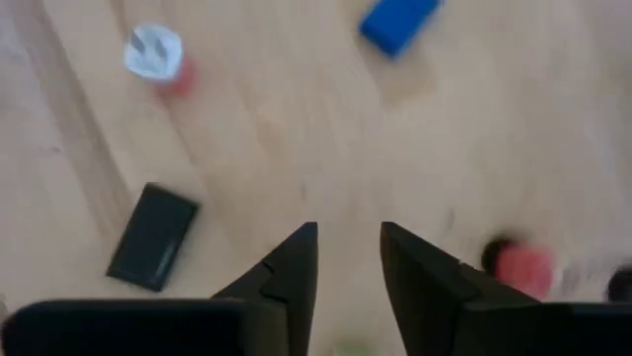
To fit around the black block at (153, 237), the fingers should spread 3 cm.
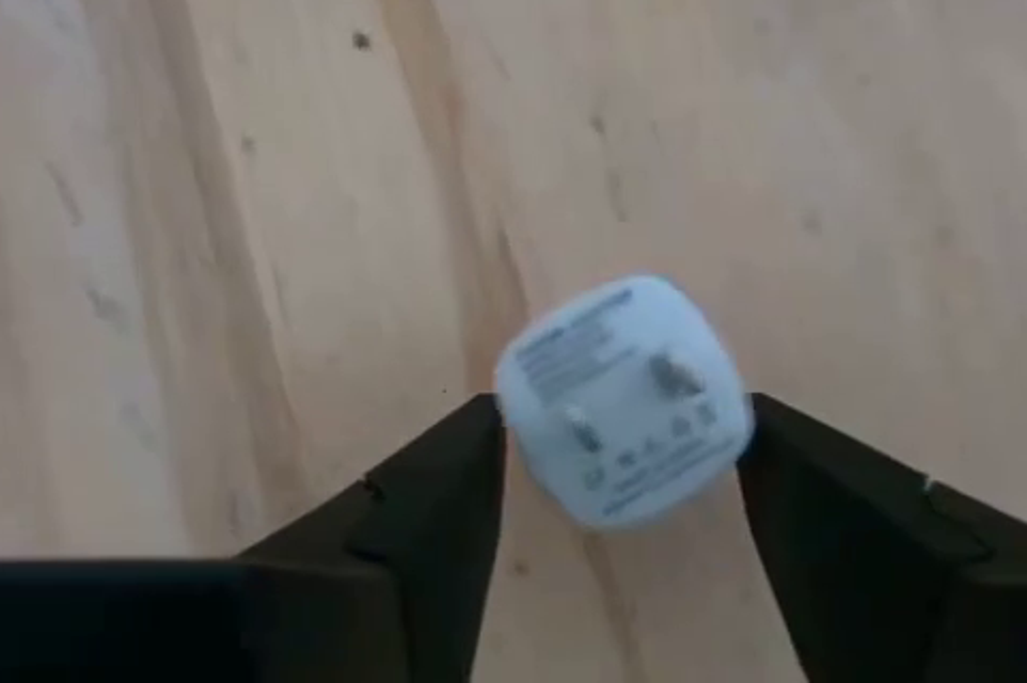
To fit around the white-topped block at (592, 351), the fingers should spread 3 cm.
